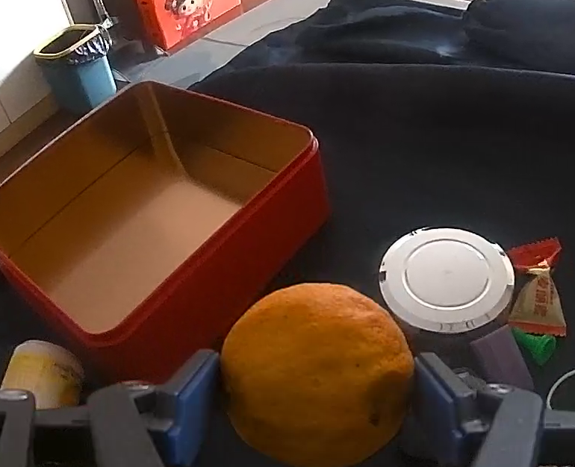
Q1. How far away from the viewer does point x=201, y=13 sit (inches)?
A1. 91.8in

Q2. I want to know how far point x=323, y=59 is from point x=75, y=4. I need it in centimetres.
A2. 202.0cm

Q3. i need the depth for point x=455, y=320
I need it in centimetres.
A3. 27.0cm

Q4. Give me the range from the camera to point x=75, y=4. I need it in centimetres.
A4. 210.5cm

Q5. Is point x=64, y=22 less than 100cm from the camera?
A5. no

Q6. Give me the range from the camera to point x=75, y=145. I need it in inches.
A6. 15.6in

